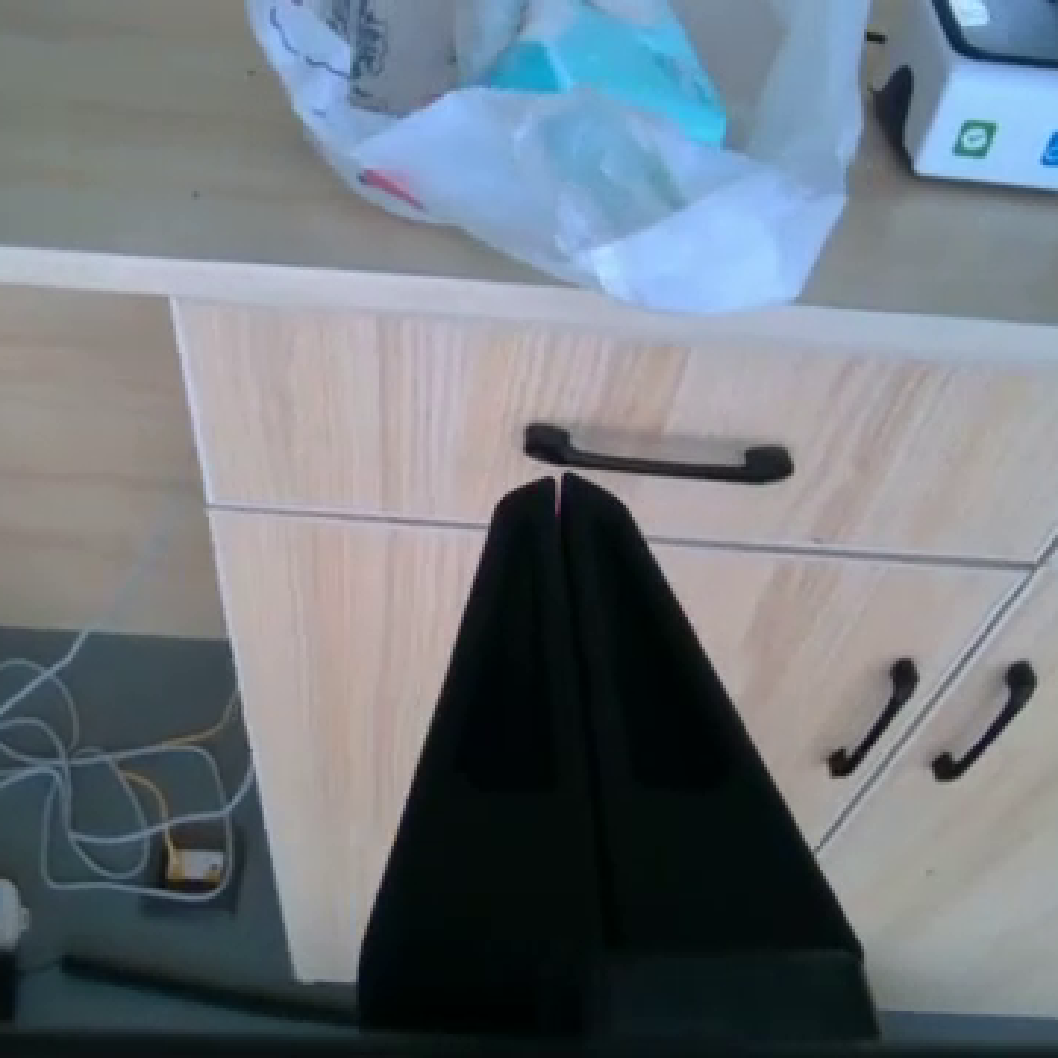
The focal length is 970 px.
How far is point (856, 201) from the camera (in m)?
0.454
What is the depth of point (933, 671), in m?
0.579
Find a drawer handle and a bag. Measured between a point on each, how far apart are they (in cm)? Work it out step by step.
Drawer handle: pixel (659, 456), depth: about 48.0 cm
Bag: pixel (551, 148), depth: about 32.0 cm
Gap in the image plane: about 10.7 cm
Depth gap = 48.0 - 32.0 = 16.0 cm
Total distance = sqrt(gap in the image plane^2 + depth gap^2) = sqrt(10.7^2 + 16.0^2) = 19.2 cm
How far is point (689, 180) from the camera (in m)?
0.330
